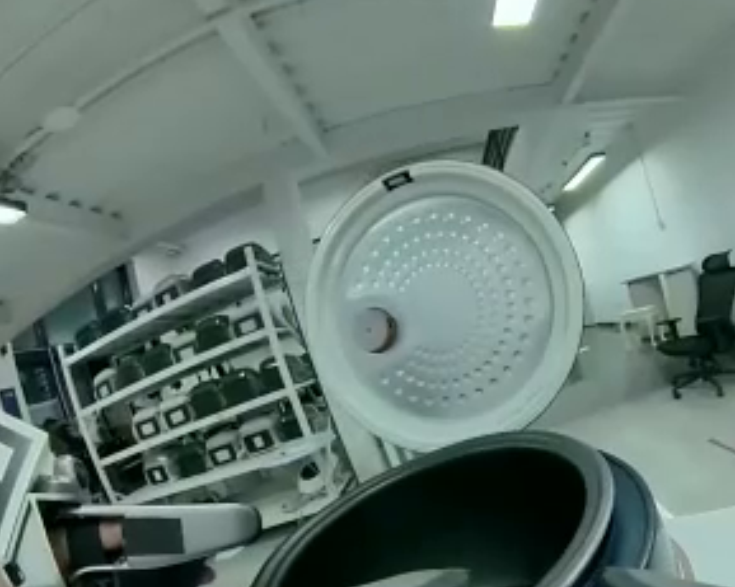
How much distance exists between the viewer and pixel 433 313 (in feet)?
1.180

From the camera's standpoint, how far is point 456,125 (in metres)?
3.082

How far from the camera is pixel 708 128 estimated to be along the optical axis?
240.9 cm

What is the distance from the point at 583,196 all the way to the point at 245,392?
481.6 cm

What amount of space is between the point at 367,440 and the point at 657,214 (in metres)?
3.733

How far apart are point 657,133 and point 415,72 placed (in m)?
2.540

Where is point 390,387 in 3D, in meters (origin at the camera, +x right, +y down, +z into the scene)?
(0.019, 0.090, 0.376)

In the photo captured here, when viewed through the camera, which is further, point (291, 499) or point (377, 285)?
point (291, 499)

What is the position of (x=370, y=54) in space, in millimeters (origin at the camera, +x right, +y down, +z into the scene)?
(-81, -1533, 2487)

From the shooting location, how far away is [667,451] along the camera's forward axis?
5.108ft

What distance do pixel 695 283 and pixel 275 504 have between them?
4.081 m

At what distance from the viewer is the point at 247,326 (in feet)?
9.751

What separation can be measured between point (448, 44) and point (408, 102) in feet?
2.251

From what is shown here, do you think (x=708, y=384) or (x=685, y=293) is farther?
(x=685, y=293)

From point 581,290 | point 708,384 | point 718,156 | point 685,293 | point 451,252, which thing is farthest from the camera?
point 685,293

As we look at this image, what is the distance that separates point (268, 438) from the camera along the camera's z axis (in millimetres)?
2865

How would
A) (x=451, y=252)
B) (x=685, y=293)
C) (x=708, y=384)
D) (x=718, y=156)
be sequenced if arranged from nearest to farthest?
1. (x=451, y=252)
2. (x=708, y=384)
3. (x=718, y=156)
4. (x=685, y=293)

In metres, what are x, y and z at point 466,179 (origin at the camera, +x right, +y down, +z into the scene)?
(0.082, -0.104, 0.340)

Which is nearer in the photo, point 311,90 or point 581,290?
point 581,290

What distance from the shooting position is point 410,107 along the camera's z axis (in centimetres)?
315.8

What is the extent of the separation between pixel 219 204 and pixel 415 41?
205.4 centimetres

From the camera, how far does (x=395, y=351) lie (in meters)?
0.376

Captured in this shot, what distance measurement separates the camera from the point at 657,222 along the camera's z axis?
338.1 centimetres
